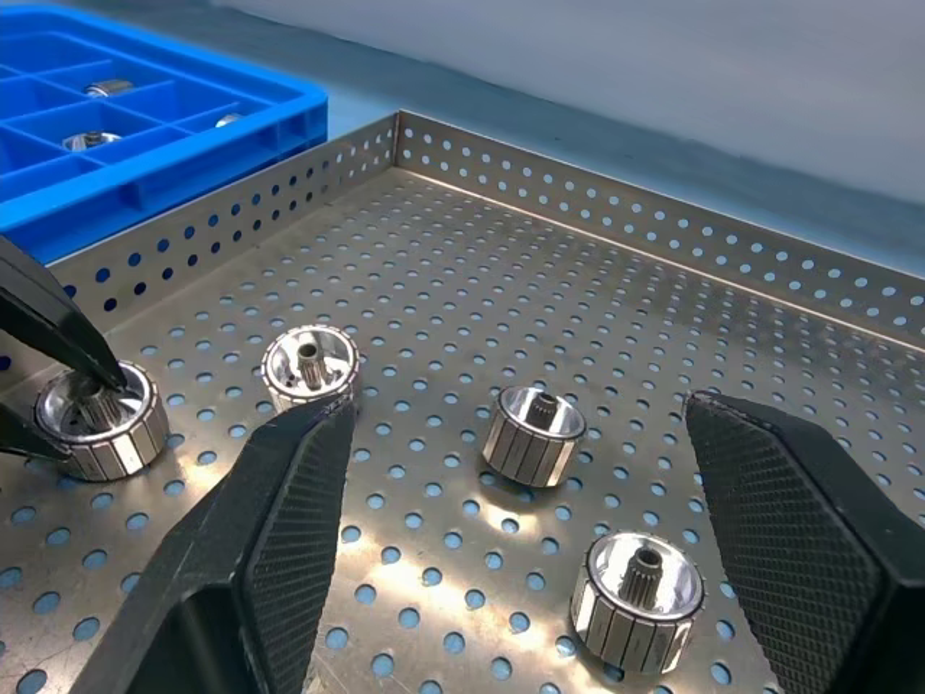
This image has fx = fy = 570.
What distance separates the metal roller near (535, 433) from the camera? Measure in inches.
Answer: about 8.2 in
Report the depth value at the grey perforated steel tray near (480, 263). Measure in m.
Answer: about 0.359 m
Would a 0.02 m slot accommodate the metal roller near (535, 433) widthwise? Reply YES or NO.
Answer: NO
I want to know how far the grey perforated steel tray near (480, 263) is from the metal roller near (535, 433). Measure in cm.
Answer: about 17.1 cm
